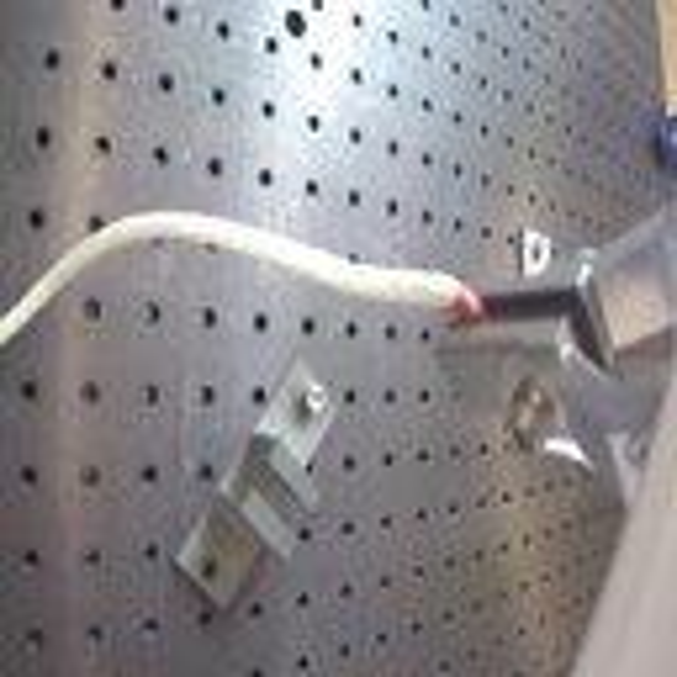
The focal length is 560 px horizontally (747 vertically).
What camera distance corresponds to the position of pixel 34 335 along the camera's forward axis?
0.192m

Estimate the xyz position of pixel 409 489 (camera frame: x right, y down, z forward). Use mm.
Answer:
(36, 60, 299)

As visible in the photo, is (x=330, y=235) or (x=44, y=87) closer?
(x=44, y=87)

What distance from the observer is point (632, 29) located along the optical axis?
0.477 meters

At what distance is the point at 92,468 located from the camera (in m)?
0.214

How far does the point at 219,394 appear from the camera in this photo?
23.7 cm

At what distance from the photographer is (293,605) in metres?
0.257

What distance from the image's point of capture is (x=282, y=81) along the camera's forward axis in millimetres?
255

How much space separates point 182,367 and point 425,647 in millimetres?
190

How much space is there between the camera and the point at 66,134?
0.198m

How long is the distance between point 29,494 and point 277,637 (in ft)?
0.412

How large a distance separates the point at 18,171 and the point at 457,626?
30.0cm

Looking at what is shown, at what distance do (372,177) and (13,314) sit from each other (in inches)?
7.17

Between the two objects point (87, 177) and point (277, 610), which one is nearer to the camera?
point (87, 177)

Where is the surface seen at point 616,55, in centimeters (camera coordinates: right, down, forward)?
(25.5, -20.2, 45.3)

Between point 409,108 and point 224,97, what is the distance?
111mm

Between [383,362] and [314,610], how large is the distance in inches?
4.01

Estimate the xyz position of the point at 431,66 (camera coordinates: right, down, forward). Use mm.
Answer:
(52, -123, 311)

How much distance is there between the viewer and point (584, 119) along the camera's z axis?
0.411m

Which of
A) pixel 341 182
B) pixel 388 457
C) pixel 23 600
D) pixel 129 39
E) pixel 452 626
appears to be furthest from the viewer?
pixel 452 626

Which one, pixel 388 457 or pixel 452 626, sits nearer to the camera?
pixel 388 457

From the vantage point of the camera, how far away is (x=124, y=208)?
213 millimetres

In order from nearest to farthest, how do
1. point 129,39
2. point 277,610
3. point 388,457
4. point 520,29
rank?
point 129,39
point 277,610
point 388,457
point 520,29
